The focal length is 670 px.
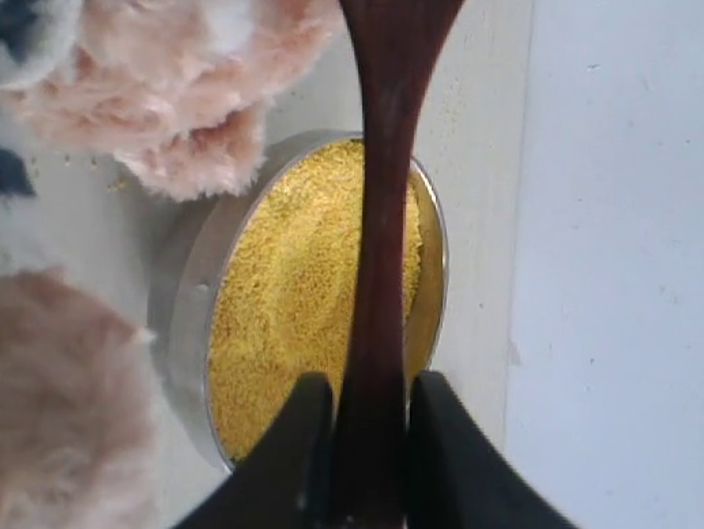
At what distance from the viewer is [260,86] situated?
14.3 centimetres

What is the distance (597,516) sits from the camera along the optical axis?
1.681ft

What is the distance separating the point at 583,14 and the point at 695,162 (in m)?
0.123

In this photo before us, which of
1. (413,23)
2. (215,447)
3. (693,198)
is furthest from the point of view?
(693,198)

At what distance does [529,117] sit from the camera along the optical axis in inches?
19.04

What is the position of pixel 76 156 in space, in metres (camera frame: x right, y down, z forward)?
(-0.092, -0.036, 0.229)

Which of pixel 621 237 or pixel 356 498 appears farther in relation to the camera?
pixel 621 237

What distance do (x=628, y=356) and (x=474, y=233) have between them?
0.459ft

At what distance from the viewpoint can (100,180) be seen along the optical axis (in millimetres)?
238

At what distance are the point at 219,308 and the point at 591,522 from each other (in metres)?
0.406

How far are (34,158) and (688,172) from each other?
37.2 cm

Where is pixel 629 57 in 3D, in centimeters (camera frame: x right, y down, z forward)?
(18.0, -13.4, 42.9)

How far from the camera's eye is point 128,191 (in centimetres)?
24.7

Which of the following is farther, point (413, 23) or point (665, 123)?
point (665, 123)

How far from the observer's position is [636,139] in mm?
436

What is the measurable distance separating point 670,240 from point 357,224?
257 millimetres

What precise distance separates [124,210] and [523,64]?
1.061ft

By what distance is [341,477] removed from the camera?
10.3 centimetres

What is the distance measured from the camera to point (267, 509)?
76mm

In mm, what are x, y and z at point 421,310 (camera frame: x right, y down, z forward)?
(33, 21, 315)

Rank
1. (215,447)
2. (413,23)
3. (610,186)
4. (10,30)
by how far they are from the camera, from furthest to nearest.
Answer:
(610,186), (215,447), (413,23), (10,30)

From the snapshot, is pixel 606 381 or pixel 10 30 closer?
pixel 10 30

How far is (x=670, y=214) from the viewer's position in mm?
431
